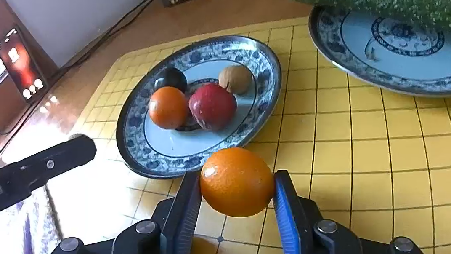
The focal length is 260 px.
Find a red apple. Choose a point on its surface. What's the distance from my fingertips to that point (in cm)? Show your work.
Where the fingertips would meet: pixel (240, 182), depth: about 12.9 cm
Red apple: pixel (213, 106), depth: about 16.4 cm
Forward = object depth - fingertip depth = 16.4 - 12.9 = 3.5 cm
Right of the fingertips: about -1.7 cm
Down from the fingertips: about -3.9 cm
Distance = sqrt(forward^2 + right^2 + down^2) = sqrt(3.5^2 + (-1.7)^2 + (-3.9)^2) = 5.5 cm
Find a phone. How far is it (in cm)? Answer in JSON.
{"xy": [21, 66], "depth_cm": 39.2}
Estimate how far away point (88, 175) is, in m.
0.209
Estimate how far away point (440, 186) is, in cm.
10.6
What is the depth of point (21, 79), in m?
0.401
